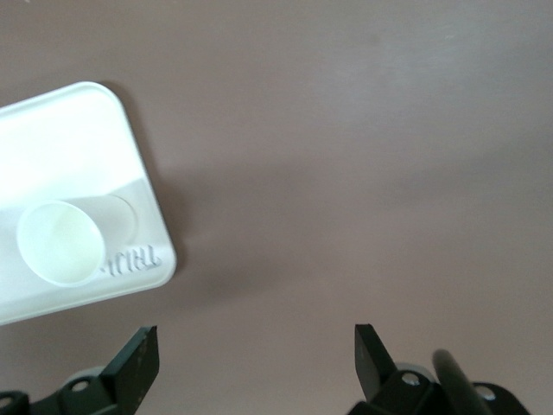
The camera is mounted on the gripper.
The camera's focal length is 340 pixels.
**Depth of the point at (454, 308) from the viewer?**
0.365 metres

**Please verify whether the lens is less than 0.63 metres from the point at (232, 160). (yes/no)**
yes

